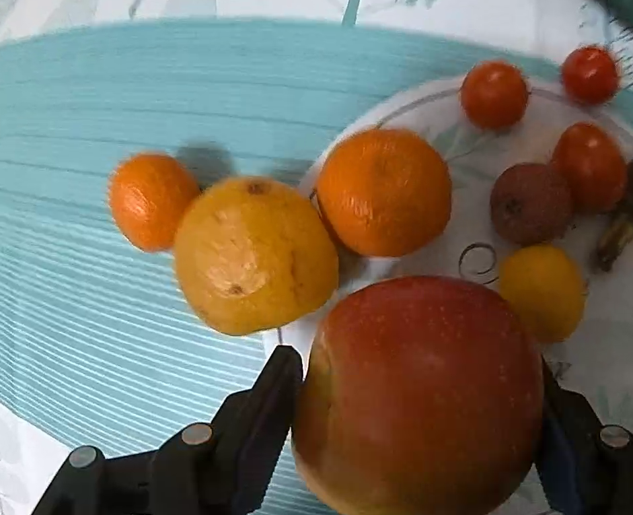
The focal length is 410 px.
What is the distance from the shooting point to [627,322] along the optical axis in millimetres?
138

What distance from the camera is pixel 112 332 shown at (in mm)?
177

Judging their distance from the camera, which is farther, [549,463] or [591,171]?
[591,171]

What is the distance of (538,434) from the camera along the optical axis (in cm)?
7.7

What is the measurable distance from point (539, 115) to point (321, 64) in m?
0.098

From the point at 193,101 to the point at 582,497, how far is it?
198 mm

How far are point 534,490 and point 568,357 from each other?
0.206 feet

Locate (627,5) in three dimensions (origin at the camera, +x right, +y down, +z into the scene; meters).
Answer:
(0.139, -0.121, 0.125)

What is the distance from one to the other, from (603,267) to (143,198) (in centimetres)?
17.9

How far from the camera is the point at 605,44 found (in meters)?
0.145

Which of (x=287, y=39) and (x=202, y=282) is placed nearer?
(x=202, y=282)

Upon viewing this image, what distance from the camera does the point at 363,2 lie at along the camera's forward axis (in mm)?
166

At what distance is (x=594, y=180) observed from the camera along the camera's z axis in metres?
0.123

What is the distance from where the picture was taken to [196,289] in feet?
0.403

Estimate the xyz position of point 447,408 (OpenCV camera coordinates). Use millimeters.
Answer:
(24, 29, 73)

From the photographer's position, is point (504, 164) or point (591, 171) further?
point (504, 164)

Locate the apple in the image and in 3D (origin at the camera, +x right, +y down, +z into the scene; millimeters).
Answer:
[420,403], at (19, 28, 74)

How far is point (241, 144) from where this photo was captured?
0.171 meters
